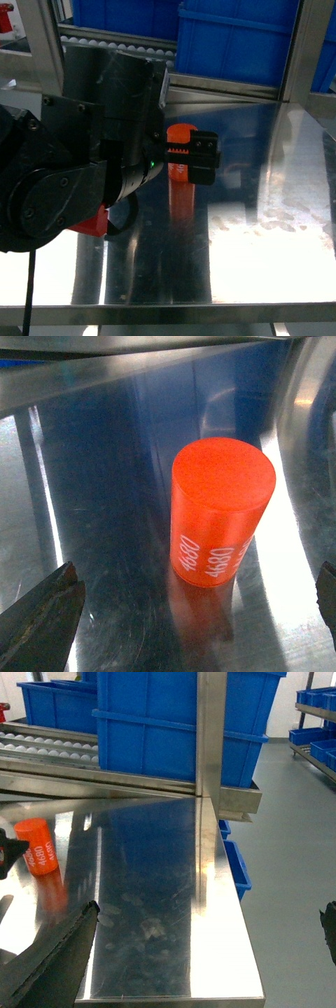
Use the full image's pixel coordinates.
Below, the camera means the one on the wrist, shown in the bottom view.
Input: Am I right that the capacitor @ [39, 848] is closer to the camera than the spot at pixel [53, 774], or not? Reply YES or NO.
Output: YES
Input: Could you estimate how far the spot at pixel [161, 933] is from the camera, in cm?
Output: 35.6
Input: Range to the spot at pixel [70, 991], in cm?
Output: 8.6
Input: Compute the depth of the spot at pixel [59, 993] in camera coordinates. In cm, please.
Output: 8.0
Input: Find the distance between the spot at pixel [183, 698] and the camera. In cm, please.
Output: 73.6
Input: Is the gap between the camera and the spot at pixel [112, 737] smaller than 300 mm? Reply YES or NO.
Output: NO
